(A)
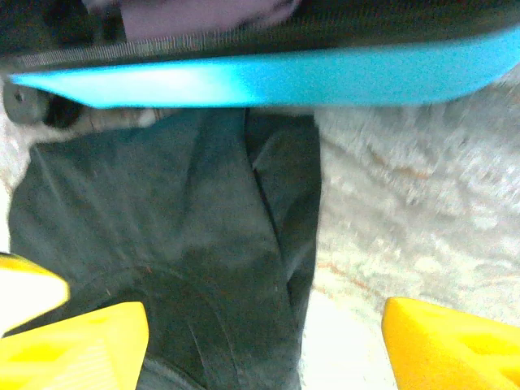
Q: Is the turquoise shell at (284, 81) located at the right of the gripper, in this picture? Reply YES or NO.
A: YES
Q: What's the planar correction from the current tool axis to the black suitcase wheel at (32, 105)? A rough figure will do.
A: 8 inches to the left and 1 inch up, roughly.
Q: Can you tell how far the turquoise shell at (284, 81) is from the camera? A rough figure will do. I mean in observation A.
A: About 6 inches from the camera.
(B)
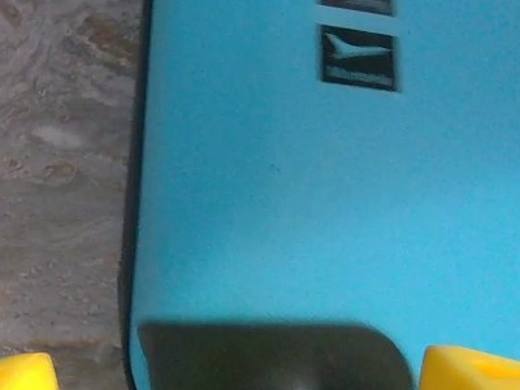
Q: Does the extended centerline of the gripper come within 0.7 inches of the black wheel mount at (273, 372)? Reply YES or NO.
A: NO
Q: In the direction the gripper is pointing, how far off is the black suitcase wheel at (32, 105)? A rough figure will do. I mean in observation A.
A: 9 inches along the approach axis.
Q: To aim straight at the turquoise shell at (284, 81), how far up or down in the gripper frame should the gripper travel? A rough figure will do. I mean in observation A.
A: Approximately 2 inches up.
